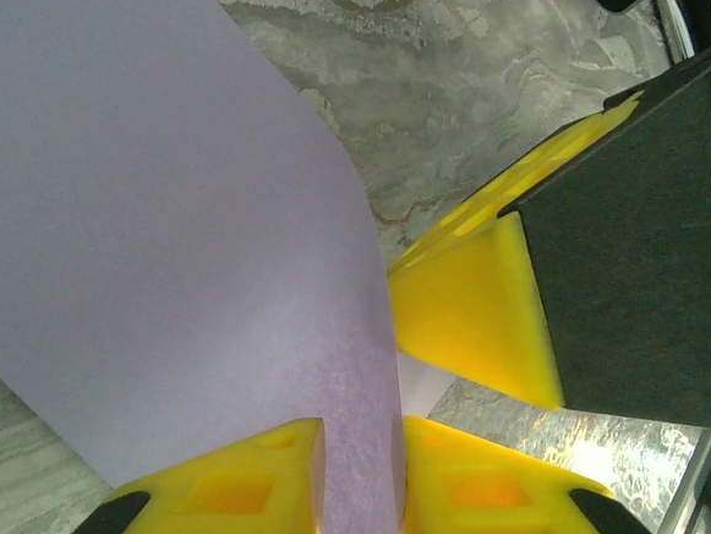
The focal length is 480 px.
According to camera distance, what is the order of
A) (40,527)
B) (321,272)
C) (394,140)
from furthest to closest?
(394,140), (321,272), (40,527)

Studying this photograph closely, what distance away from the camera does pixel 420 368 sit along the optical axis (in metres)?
0.165

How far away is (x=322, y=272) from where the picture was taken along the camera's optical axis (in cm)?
14.7

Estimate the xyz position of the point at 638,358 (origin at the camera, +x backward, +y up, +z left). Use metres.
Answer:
(-0.080, -0.015, -0.047)

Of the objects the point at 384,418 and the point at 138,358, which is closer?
the point at 138,358

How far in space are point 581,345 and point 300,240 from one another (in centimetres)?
8.6

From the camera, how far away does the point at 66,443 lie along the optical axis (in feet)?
0.355

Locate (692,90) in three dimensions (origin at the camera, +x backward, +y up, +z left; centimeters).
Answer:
(-7.2, 2.7, -5.1)

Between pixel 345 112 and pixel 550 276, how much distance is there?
100 millimetres

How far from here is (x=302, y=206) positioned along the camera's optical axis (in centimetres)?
14.6

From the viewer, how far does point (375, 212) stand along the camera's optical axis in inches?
6.31

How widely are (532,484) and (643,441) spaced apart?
0.215 metres

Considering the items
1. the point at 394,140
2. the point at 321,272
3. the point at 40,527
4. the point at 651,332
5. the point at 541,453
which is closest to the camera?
the point at 651,332

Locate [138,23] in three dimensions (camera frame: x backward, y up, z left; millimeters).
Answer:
(-124, 64, 57)

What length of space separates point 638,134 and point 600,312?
0.094 ft

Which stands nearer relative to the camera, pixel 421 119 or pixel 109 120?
pixel 109 120

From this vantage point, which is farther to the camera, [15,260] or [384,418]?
[384,418]

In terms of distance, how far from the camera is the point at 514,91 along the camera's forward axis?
0.205 metres

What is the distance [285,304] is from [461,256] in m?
0.068

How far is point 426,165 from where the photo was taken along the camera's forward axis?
174mm

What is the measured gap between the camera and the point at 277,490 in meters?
0.065

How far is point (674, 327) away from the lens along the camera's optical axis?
3.06 inches
